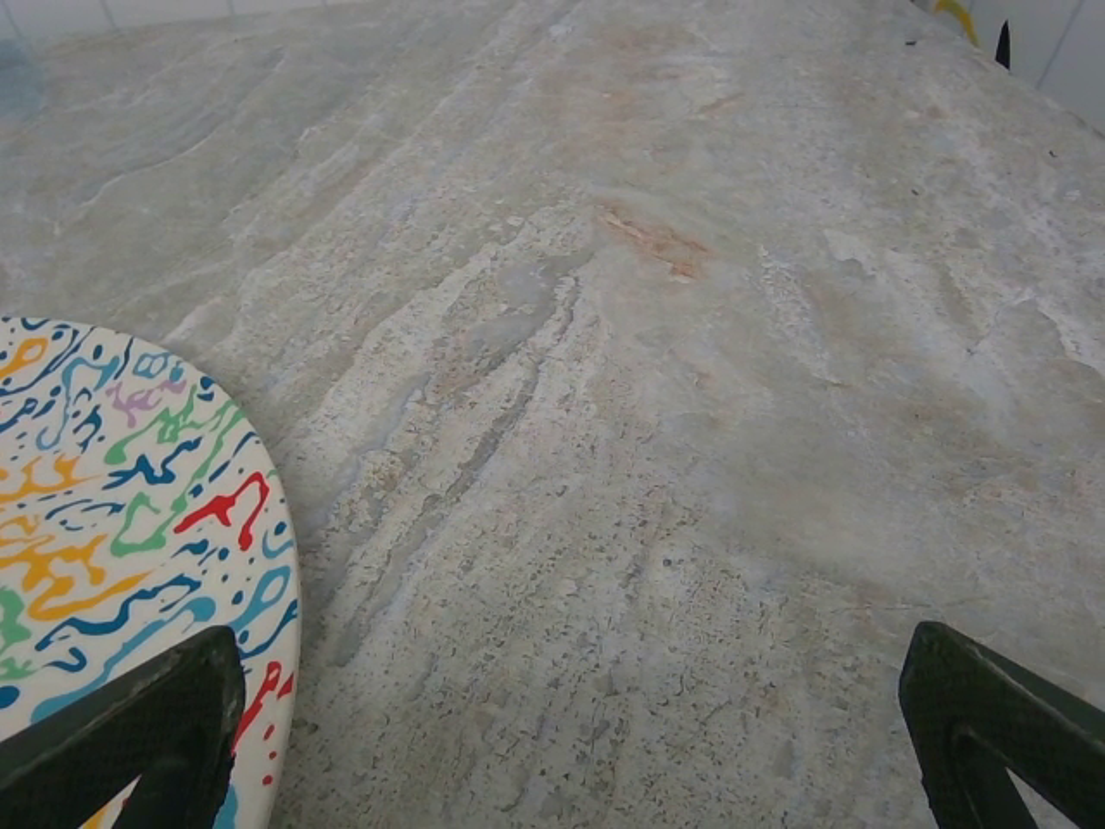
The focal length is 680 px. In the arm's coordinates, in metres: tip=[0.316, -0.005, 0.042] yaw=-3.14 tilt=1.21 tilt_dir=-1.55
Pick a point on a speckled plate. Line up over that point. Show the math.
Speckled plate: pixel (121, 553)
Where the gripper would land: (584, 744)
Gap right in the picture ~ -0.101 m
Gap up in the picture ~ 0.038 m
Picture right, in the arm's axes = (cos(yaw), sin(yaw)) = (cos(-3.14), sin(-3.14)) = (-1.000, -0.002)
Picture up, in the arm's axes = (-sin(yaw), cos(yaw)) = (0.002, -1.000)
Move = gap right * picture right + gap up * picture up = -0.101 * (-1.000, -0.002) + 0.038 * (0.002, -1.000) = (0.101, -0.038) m
Goal = tip + move = (0.316, -0.005) + (0.101, -0.038) = (0.417, -0.043) m
Length of the move = sqrt(0.101**2 + (-0.038)**2) = 0.108 m
Lined up before the move (within 0.02 m)? 0.108 >= 0.02, so no
